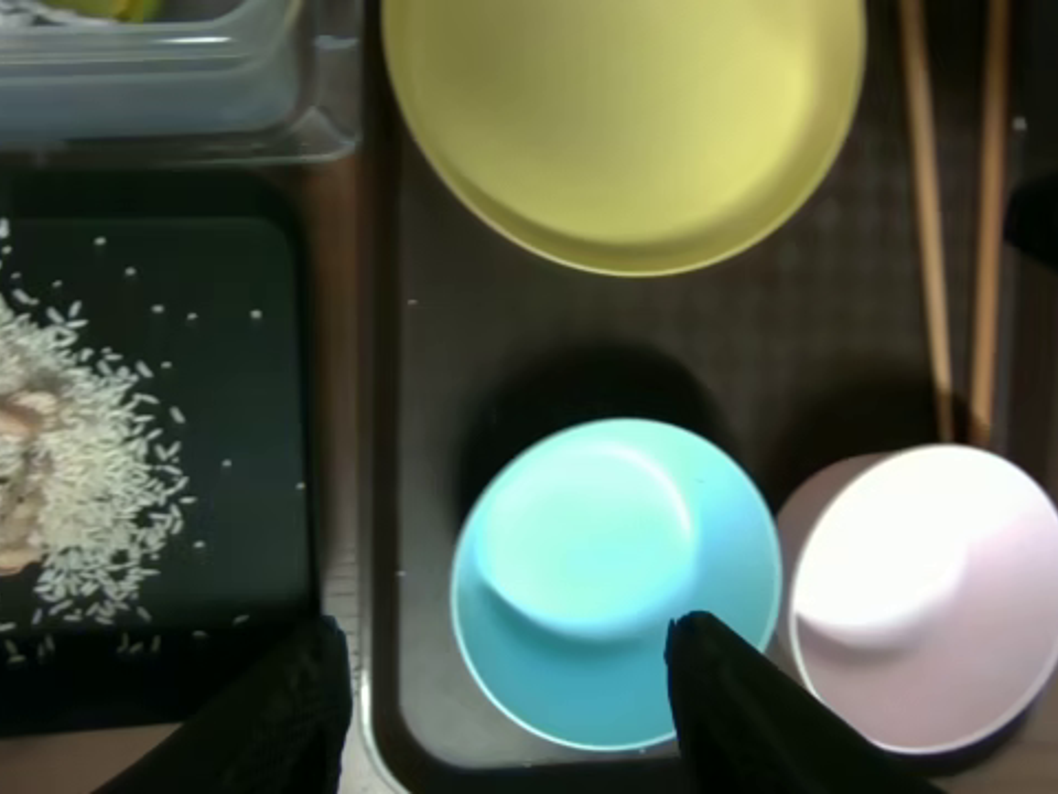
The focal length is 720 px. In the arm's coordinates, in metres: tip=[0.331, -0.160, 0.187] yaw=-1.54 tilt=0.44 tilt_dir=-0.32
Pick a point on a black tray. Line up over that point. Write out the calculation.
Black tray: pixel (195, 228)
Going straight down, the gripper lands at: (421, 461)
Gap right in the image ≈ -0.084 m
Gap up in the image ≈ 0.090 m
Image right, in the arm's axes = (cos(yaw), sin(yaw)) = (cos(-1.54), sin(-1.54)) = (0.031, -1.000)
Image up, in the arm's axes = (-sin(yaw), cos(yaw)) = (1.000, 0.031)
Move = gap right · image right + gap up · image up = -0.084 · (0.031, -1.000) + 0.090 · (1.000, 0.031) = (0.087, 0.087) m
Target = tip + move = (0.331, -0.160) + (0.087, 0.087) = (0.418, -0.073) m
Distance to move = √(0.087² + 0.087²) = 0.123 m
Lined up already (within 0.02 m)? 0.123 ≥ 0.02, so no
